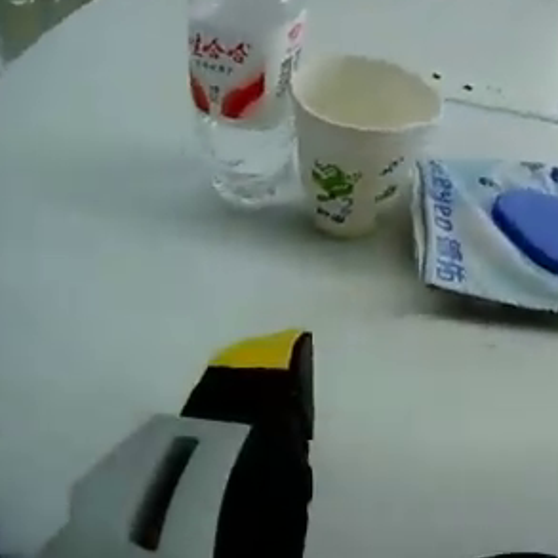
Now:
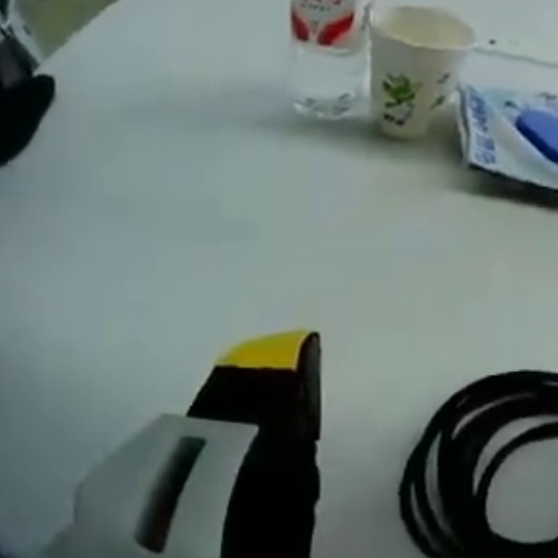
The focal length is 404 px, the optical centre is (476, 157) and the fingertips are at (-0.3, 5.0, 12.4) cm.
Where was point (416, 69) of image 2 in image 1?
[351, 156]
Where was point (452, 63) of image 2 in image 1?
[403, 146]
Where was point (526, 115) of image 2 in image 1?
[505, 197]
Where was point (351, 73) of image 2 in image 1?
[279, 145]
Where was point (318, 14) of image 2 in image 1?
[217, 76]
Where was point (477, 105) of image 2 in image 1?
[441, 191]
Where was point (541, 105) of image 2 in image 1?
[525, 179]
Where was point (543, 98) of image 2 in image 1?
[527, 168]
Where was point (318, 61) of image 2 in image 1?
[234, 135]
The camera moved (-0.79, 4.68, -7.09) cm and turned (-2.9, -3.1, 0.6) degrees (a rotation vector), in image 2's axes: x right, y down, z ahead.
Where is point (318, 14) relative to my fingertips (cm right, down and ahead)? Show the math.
In image 1: (217, 76)
Lens distortion: too large to triangulate
Depth by eye ≈ 22.4 cm
Right of the camera ≈ -9.7 cm
Down from the camera ≈ -8.8 cm
From the fingertips = (right, down, depth) - fingertips = (-9.7, -8.8, 22.4) - (-0.3, 5.0, 12.4) = (-9.4, -13.8, 10.0) cm
Between the fingers? no
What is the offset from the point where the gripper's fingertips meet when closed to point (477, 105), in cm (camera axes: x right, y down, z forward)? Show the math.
In image 1: (441, 191)
Lens distortion: small
Without the rotation = (441, 191) rotated by (2.9, 3.1, -0.6) degrees = (463, 171)
Parallax in y = 171 - 105 = 66 px
Pixels from centre = 171 - 157 = 14 px
Depth = (focal length × move down - pixels from centre × move ahead) / parallax = (404 × 4.68 - 14 × (-7.09)) / 66 = (1890.72 - (-99.26)) / 66 = 1989.98 / 66 = 30.2 cm
Right of the camera = (x - centre x) × depth / focal length = (477 - 476) × 30.2 / 404 = 0.1 cm
Down from the camera = (y - centre y) × depth / focal length = (105 - 157) × 30.2 / 404 = -3.9 cm
From the fingertips = (right, down, depth) - fingertips = (0.1, -3.9, 30.2) - (-0.3, 5.0, 12.4) = (0.4, -8.9, 17.8) cm
Between the fingers? no
